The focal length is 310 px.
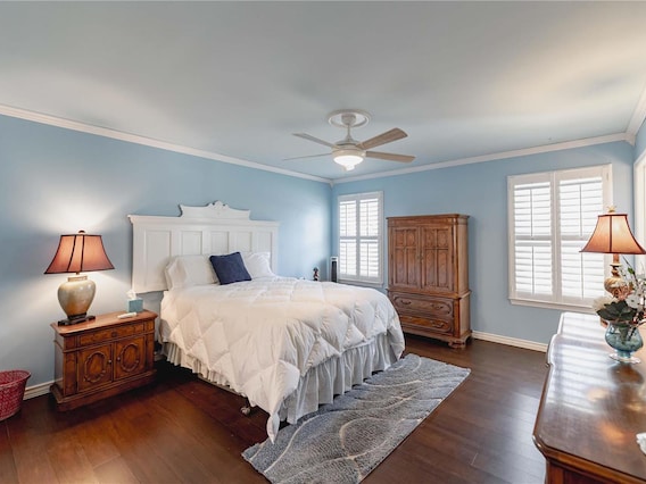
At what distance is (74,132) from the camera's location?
3.21 meters

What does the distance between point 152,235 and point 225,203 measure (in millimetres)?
1074

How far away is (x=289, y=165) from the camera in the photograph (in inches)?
193

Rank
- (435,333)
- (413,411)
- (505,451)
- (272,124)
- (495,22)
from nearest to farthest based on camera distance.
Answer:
(495,22)
(505,451)
(413,411)
(272,124)
(435,333)

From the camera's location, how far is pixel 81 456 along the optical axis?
213 centimetres

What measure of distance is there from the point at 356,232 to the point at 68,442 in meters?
4.46

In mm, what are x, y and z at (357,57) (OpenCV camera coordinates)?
(228, -1186, 1981)

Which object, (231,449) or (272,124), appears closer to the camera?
(231,449)

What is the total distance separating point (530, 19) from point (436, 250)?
115 inches

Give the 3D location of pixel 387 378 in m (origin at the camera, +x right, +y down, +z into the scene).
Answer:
(0.65, 1.38, 3.09)

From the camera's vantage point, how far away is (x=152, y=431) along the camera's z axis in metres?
2.38

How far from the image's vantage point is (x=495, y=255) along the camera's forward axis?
4132mm

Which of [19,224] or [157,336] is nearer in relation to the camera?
[19,224]

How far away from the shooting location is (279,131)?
11.0 feet

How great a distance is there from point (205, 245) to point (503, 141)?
3.91 metres

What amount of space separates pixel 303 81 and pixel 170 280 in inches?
105

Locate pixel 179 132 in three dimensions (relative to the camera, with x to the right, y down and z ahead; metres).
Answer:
(-1.54, -1.19, 3.44)

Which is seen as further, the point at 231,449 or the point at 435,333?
the point at 435,333

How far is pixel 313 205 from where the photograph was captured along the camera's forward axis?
224 inches

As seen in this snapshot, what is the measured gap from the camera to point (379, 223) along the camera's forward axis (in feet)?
17.5

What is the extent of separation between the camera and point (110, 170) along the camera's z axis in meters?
3.43

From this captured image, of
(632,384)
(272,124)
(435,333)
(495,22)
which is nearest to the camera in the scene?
(632,384)

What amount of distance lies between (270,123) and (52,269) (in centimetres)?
233
